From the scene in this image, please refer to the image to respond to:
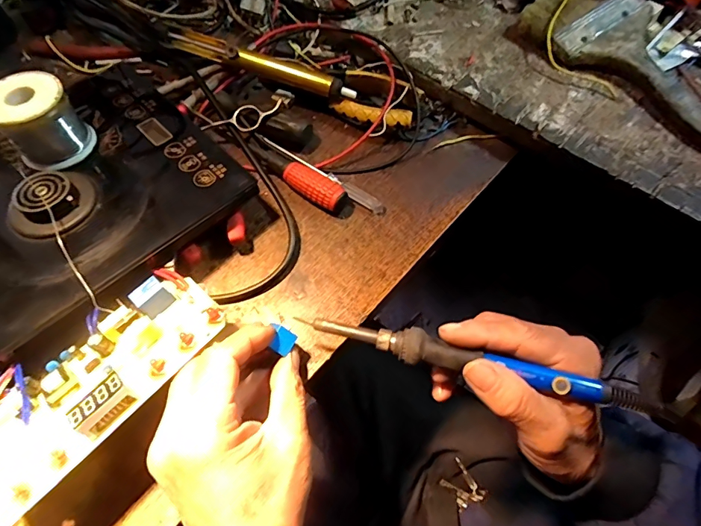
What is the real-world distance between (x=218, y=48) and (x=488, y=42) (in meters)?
0.26

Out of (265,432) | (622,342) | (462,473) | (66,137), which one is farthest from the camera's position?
(622,342)

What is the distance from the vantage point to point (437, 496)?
49.7 cm

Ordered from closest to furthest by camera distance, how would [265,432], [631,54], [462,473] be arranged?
[265,432]
[631,54]
[462,473]

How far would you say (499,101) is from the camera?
1.194 ft

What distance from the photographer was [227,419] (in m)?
0.23

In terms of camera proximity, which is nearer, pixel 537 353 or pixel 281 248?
pixel 537 353

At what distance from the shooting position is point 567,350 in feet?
0.83

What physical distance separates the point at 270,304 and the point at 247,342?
7.1 centimetres

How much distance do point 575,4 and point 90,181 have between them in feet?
1.47

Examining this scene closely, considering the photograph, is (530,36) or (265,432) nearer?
(265,432)

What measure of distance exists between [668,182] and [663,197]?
1.6 centimetres

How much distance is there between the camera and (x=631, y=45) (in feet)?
1.18

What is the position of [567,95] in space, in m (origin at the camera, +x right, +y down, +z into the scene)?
(0.199, -0.153, 0.367)

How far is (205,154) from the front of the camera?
0.33 meters

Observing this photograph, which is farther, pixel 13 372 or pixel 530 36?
pixel 530 36

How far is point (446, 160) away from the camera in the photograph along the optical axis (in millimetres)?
378

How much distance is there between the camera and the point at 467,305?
3.495 ft

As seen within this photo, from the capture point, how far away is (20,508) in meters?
0.22

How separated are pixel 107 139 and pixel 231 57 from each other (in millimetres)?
130

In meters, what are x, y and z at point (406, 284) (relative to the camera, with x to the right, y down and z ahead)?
(0.146, 0.053, 1.083)

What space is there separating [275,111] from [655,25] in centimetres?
38.5

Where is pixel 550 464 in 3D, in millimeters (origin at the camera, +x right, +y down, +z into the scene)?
(119, 118, 254)
